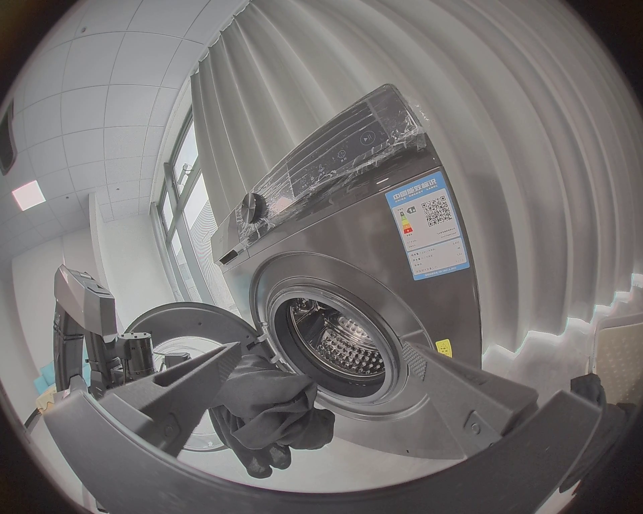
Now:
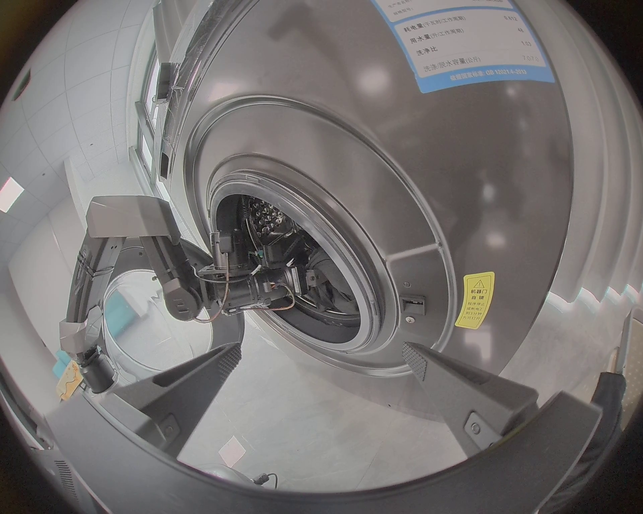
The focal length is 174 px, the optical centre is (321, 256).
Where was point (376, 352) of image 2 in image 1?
[396, 397]
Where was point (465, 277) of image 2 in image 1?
[436, 342]
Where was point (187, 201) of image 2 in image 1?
[246, 289]
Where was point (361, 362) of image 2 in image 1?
[384, 411]
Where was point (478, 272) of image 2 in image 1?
[442, 339]
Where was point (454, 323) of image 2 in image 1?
hidden
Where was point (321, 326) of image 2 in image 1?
[349, 387]
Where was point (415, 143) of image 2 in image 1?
[411, 295]
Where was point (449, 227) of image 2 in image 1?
[426, 323]
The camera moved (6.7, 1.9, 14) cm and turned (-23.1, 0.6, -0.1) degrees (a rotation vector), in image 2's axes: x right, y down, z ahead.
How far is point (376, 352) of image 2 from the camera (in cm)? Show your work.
Match in image 1: (396, 397)
Lens distortion: too large to triangulate
Depth ≈ 21.5 cm
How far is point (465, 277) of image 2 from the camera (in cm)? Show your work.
Match in image 1: (436, 342)
Lens distortion: too large to triangulate
Depth ≈ 8.7 cm
